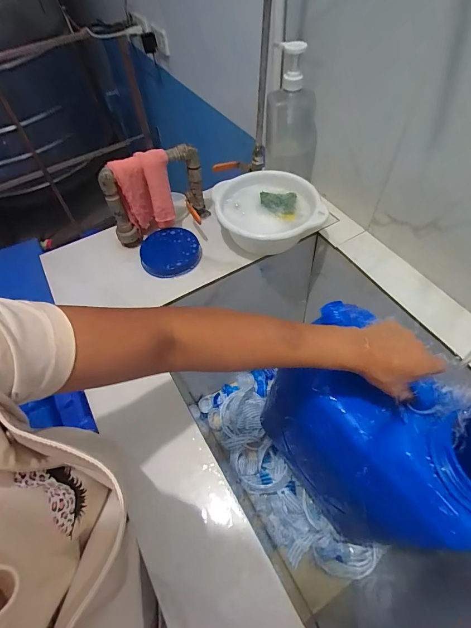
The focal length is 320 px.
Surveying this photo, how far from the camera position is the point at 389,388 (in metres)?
0.372

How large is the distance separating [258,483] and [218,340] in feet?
1.824

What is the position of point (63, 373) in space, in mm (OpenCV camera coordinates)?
(-132, 46, 246)

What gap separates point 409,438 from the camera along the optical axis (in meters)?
0.389

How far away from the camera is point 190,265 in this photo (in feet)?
2.047

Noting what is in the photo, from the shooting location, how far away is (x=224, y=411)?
82.8 cm

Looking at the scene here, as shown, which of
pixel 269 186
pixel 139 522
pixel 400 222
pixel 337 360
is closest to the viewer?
pixel 337 360

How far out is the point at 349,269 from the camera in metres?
0.665

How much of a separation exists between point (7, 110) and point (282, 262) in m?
1.204

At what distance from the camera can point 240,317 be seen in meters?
0.353

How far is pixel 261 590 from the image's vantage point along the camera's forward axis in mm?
368

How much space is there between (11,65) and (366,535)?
5.356 ft

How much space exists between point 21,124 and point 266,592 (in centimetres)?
161.0

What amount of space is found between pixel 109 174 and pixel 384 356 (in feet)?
1.680

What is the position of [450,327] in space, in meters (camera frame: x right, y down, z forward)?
(0.346, 0.021, 0.516)

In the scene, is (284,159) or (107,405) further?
(284,159)

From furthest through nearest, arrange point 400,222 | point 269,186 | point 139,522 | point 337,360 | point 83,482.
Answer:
point 269,186 → point 400,222 → point 139,522 → point 337,360 → point 83,482

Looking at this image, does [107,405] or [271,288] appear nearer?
[107,405]

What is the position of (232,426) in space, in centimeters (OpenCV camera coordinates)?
(-0.8, 28.9, 82.4)

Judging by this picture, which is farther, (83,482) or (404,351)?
(404,351)

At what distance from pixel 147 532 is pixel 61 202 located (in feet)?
4.996

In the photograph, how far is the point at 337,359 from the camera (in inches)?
14.00

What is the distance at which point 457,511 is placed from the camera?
1.149ft
